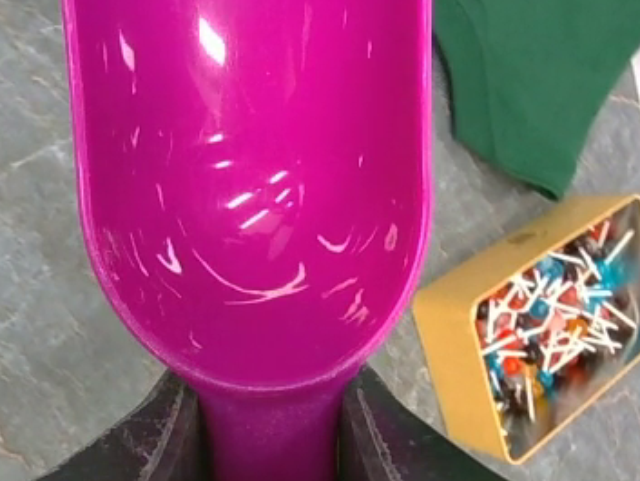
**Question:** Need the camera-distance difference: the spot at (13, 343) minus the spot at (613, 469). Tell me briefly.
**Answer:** That's about -28.5 cm.

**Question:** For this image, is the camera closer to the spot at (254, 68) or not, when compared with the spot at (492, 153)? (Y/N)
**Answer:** Y.

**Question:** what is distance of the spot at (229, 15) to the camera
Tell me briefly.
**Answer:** About 11.9 cm.

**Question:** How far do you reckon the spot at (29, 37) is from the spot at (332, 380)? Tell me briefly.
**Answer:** They're about 26.3 cm apart.

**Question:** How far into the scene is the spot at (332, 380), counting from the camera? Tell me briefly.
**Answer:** Estimated at 11.3 cm.

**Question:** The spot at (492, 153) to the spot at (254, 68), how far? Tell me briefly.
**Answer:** Somewhere around 36.8 cm.

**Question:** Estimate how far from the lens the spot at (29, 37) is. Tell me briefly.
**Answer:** Estimated at 31.1 cm.

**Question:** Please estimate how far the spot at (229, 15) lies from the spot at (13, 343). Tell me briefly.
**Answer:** About 24.3 cm, straight-line.

